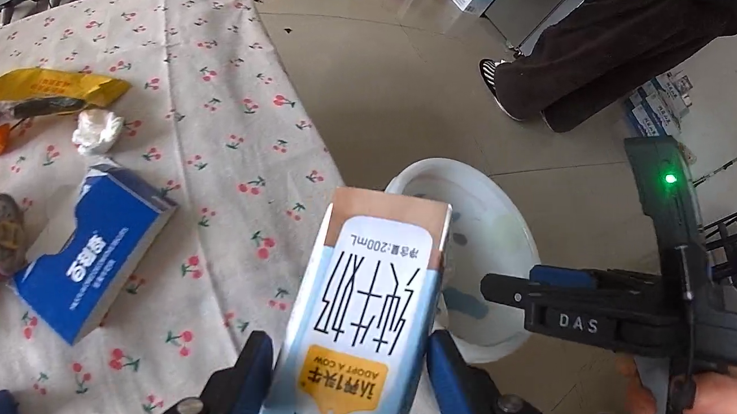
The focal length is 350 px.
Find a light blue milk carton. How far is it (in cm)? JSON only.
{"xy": [363, 337], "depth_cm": 10.3}
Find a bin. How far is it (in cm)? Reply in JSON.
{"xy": [476, 190], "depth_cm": 33.7}
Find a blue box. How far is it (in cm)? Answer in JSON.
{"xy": [97, 258], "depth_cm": 14.6}
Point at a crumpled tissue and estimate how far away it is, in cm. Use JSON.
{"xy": [97, 131], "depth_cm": 16.8}
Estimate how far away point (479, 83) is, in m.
0.979
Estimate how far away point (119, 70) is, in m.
0.201
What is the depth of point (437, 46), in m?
0.975
